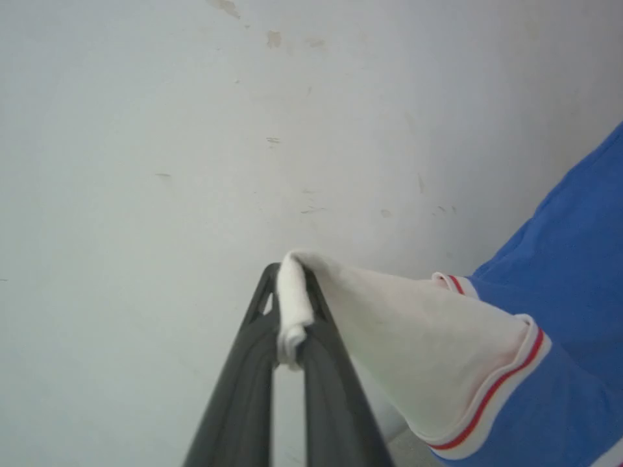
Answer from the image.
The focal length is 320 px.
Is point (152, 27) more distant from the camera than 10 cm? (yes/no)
yes
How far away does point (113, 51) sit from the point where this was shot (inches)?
Approximately 11.4 in.
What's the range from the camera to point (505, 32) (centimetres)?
Approximately 39.4 cm.
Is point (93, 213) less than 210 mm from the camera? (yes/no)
no
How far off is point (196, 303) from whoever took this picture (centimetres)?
I'd say 38.8 cm.
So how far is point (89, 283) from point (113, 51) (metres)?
Around 0.241 m, point to point.
